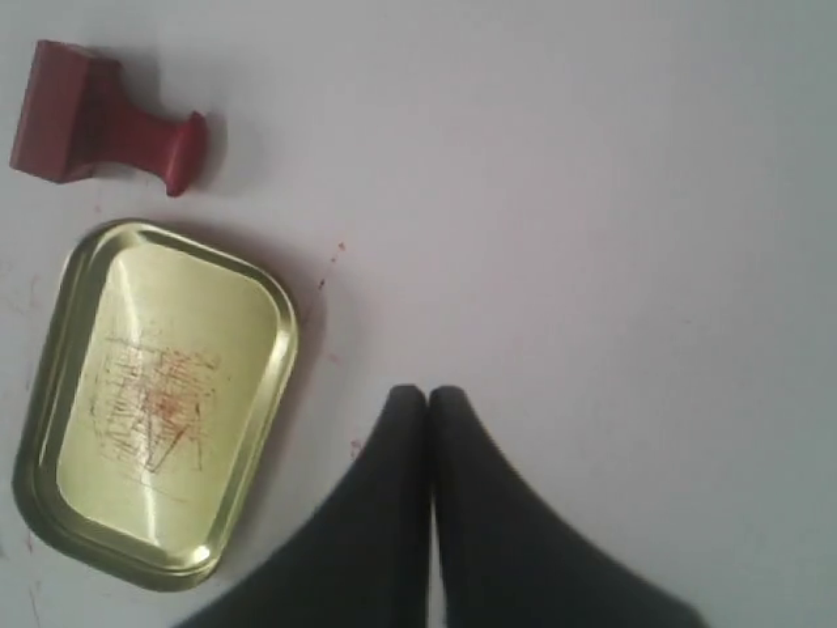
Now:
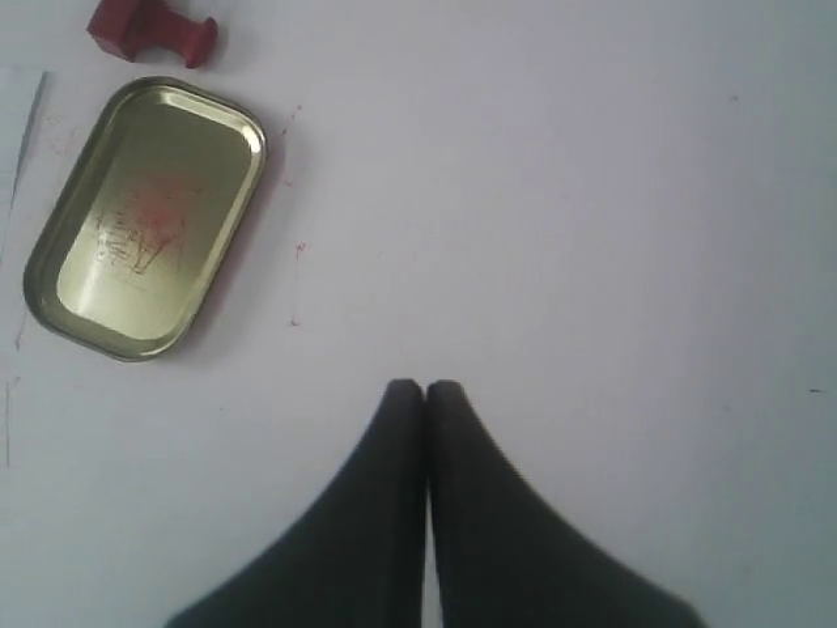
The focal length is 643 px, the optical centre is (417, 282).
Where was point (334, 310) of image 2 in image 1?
hidden
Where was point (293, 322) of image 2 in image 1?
hidden
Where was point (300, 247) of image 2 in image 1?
[355, 445]
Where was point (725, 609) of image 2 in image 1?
out of view
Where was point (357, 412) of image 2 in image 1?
out of view
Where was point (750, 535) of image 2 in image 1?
out of view
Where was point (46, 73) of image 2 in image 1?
out of view
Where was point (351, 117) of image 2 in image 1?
[417, 253]
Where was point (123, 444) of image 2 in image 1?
out of view
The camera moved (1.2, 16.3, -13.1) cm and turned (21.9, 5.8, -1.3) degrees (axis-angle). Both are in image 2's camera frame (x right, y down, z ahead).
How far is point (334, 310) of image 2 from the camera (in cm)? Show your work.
Same point in image 1: hidden, so can't triangulate
Depth by eye ~ 32.1 cm
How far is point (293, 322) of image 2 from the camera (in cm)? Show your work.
Same point in image 1: hidden, so can't triangulate
Depth by eye ~ 32.1 cm
